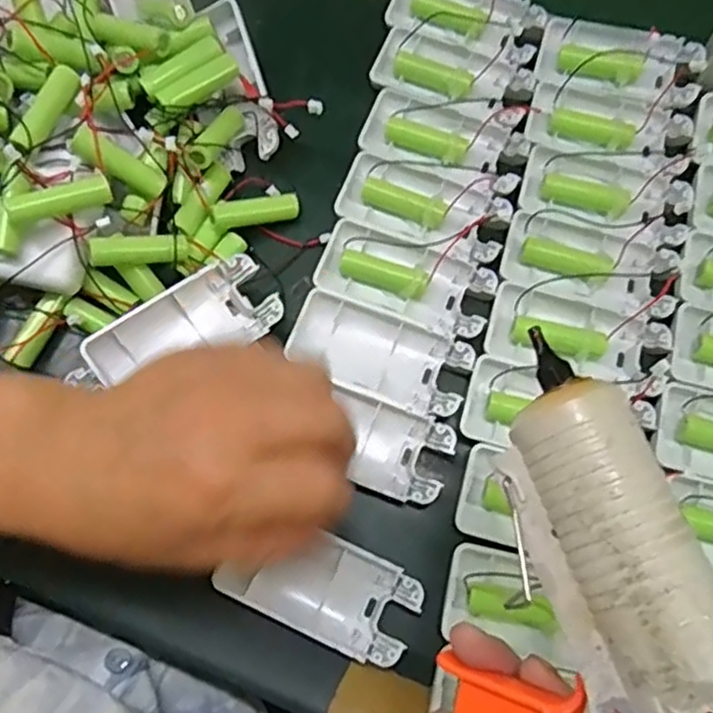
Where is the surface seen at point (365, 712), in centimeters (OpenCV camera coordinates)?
(0.4, 16.6, 31.4)

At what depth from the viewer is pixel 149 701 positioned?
352 mm

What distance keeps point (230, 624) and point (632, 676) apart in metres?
0.203

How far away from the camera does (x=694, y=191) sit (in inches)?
15.07

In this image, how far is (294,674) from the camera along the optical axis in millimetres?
324

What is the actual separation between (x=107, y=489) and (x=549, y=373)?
16.3 centimetres

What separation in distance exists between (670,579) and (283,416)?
5.44 inches

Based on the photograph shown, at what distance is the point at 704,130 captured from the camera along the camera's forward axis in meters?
0.392

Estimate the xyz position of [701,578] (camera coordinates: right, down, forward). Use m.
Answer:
(0.099, 0.064, 0.194)

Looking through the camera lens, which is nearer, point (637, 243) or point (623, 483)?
point (623, 483)

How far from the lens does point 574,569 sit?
210mm

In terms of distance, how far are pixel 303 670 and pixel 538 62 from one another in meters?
0.366

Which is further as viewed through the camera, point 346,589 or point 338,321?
point 338,321

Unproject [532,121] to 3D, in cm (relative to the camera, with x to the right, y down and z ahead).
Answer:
(10.4, -13.9, 39.8)

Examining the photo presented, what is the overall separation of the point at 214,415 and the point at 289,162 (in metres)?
0.204

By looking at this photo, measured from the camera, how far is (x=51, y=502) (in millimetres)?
248

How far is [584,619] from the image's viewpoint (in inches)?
8.23

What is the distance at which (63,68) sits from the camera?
34.9 centimetres

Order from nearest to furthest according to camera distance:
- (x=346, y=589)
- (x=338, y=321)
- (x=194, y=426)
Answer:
(x=194, y=426)
(x=346, y=589)
(x=338, y=321)

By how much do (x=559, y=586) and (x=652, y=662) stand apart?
0.110 feet

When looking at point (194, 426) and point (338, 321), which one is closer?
point (194, 426)

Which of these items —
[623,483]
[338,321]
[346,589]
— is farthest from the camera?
[338,321]

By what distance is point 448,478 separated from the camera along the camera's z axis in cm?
34.7
